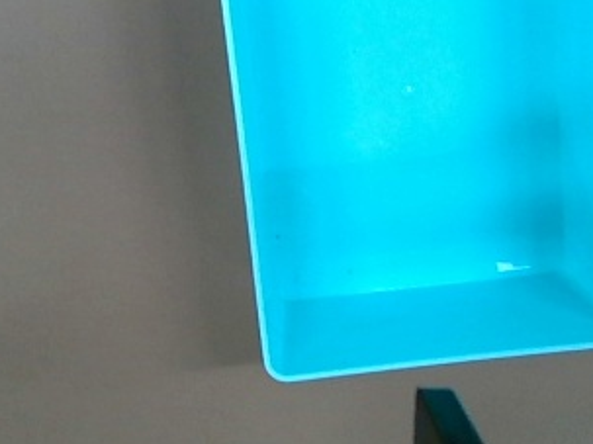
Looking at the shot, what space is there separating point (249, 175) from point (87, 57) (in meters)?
0.151

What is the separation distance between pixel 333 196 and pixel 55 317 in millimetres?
226

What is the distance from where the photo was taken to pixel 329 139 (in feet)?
1.782

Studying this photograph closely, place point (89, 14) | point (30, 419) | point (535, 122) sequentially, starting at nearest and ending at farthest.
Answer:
point (89, 14), point (535, 122), point (30, 419)

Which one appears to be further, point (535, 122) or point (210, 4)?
point (535, 122)

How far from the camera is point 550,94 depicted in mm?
543

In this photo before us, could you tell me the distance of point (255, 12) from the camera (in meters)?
0.512

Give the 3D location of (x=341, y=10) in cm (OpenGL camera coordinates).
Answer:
(3.1, 14.7, -51.7)

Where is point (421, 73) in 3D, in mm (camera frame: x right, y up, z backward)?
(88, 106, -533)

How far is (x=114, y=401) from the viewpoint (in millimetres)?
590

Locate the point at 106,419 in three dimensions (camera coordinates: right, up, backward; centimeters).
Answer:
(-14.6, -15.0, -59.4)

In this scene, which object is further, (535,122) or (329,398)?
(329,398)

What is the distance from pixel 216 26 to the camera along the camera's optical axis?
1.682 feet

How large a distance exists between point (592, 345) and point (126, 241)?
12.55 inches

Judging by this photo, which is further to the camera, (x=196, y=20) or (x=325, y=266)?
(x=325, y=266)

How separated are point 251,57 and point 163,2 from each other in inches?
2.83

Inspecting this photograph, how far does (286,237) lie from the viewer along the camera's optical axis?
22.17 inches

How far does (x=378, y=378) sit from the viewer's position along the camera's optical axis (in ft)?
1.955

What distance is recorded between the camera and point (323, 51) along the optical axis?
524 millimetres

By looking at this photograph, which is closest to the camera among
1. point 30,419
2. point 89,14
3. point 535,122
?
point 89,14

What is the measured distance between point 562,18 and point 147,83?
0.958ft

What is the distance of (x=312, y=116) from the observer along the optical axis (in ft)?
1.762

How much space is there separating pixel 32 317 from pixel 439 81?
345 millimetres
